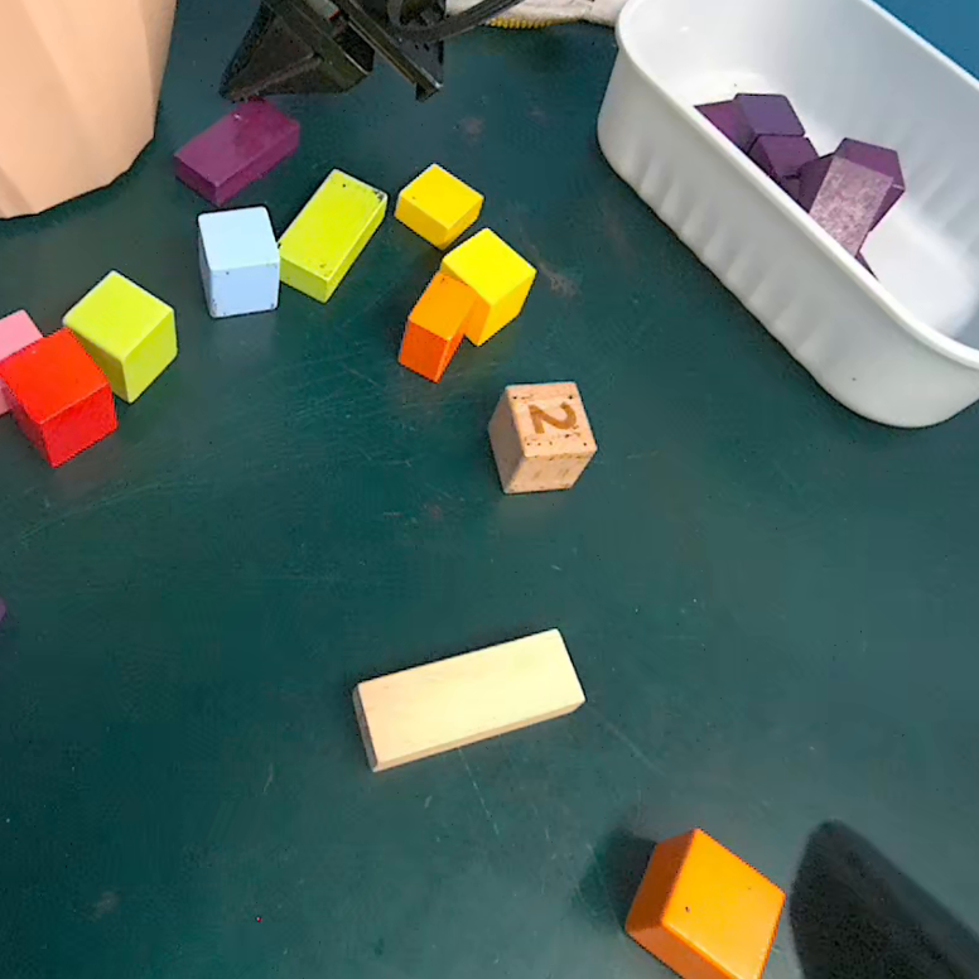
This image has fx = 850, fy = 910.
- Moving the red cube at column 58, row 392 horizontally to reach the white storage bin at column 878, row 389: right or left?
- Right.
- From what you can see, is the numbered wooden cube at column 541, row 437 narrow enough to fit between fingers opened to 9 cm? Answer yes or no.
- Yes.
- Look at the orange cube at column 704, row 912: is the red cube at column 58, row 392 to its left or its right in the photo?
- Left.
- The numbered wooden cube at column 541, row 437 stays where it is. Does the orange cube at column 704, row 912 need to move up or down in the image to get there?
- Up.
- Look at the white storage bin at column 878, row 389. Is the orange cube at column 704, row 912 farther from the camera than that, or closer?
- Closer.
